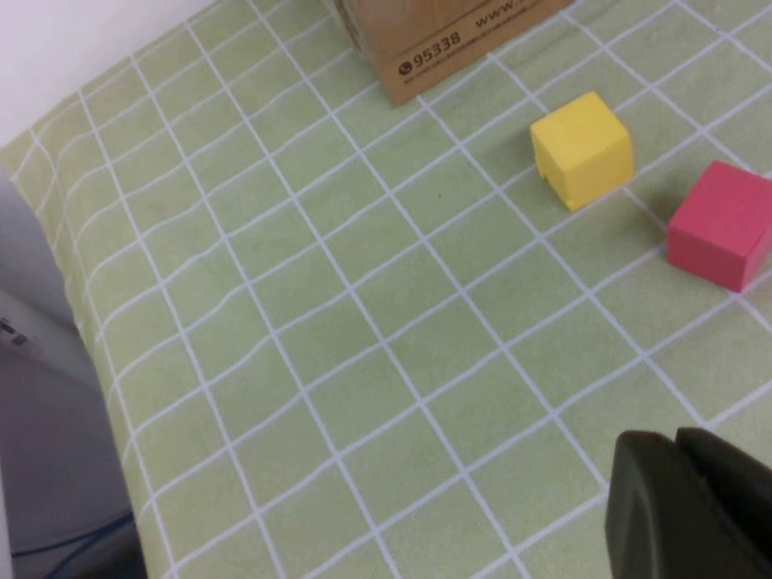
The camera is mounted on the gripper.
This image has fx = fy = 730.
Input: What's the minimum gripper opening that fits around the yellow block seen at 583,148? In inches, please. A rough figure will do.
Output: ~2 in
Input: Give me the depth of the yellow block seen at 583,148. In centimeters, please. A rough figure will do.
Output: ~34 cm
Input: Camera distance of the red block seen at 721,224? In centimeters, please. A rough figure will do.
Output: ~30 cm
